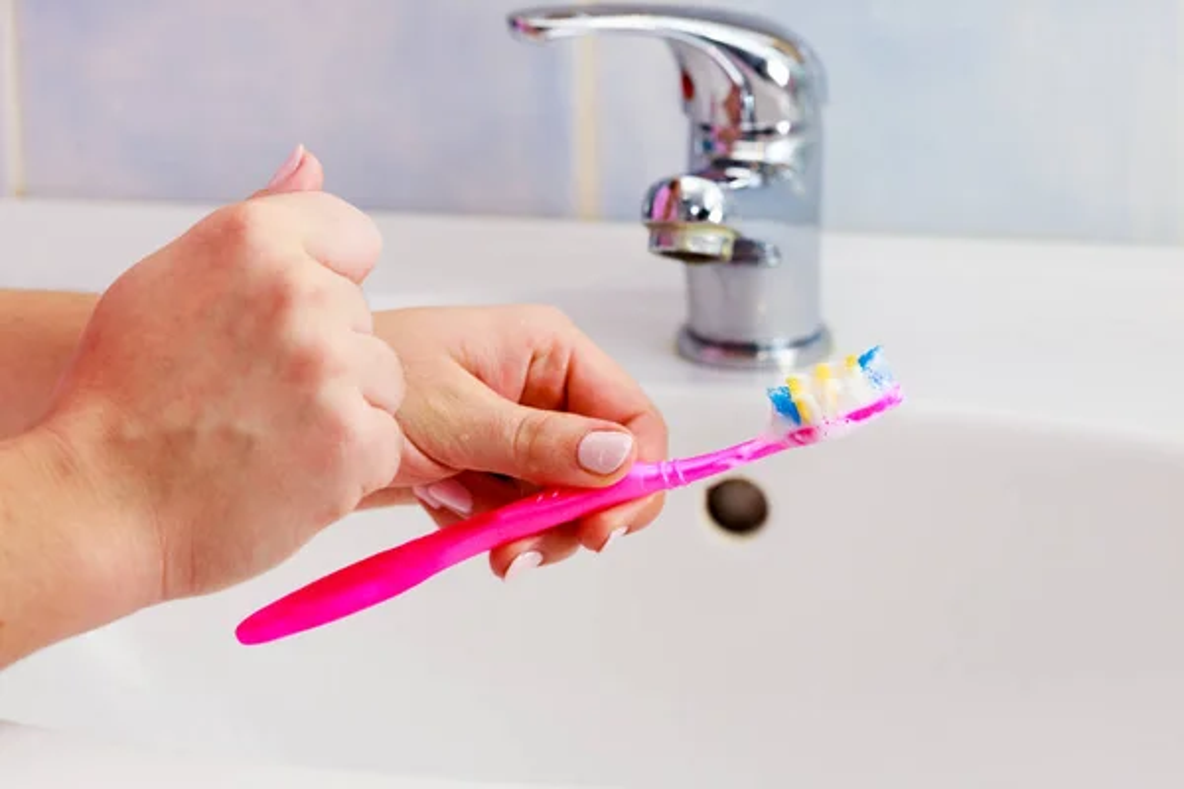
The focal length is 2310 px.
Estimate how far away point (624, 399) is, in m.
0.66
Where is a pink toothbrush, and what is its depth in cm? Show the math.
Pixel: (555, 507)
Edges: (235, 632), (892, 377)
Size in the image = sqrt((892 - 235)^2 + (632 - 377)^2) = 705 px
Physical size: about 18.2 cm
Depth = focal length * physical size / size in the image = 2310 * 18.2 / 705 = 59.6 cm
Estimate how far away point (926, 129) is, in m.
0.80
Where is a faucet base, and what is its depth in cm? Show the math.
Pixel: (756, 352)
Edges: (679, 352), (829, 352)
Size in the image = 829 - 679 = 150 px
Physical size: about 4.9 cm
Depth = focal length * physical size / size in the image = 2310 * 4.9 / 150 = 75.5 cm
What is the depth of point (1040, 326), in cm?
77.7
